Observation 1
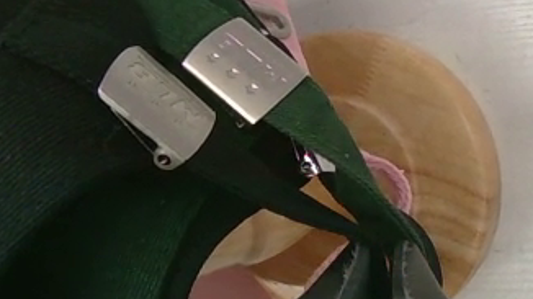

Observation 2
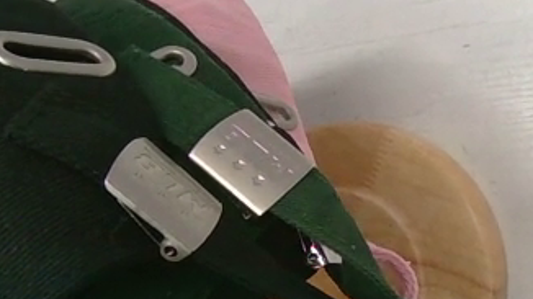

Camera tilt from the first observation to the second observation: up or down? up
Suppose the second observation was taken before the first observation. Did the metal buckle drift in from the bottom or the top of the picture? the bottom
